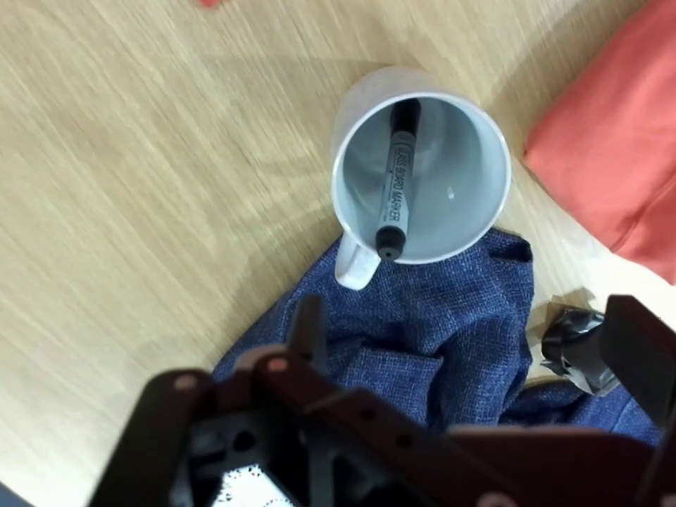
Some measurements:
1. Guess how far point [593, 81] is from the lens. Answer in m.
Approximately 0.313 m
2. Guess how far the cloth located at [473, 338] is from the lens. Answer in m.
Approximately 0.405 m
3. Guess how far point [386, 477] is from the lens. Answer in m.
Approximately 0.078 m
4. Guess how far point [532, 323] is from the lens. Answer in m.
Approximately 0.426 m
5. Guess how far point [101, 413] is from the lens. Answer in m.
Approximately 0.470 m
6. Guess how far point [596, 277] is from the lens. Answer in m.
Approximately 0.412 m
